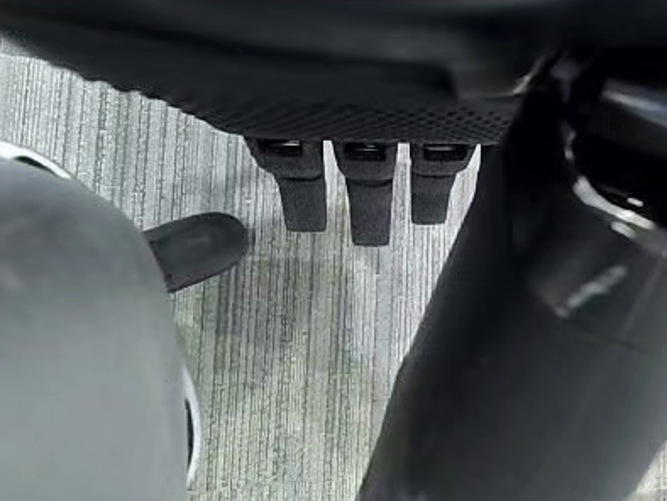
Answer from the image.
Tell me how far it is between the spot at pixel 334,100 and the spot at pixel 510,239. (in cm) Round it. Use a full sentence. The direct distance between the spot at pixel 334,100 and the spot at pixel 510,239 works out to 3 cm.
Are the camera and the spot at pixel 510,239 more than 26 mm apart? yes
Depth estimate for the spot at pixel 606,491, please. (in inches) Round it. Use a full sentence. The spot at pixel 606,491 is at a depth of 3 in.
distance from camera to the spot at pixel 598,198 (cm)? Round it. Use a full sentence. From the lens, the spot at pixel 598,198 is about 5 cm away.
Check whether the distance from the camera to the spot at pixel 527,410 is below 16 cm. yes
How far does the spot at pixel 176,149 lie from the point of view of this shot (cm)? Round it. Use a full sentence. From where the picture was taken, the spot at pixel 176,149 is about 63 cm away.
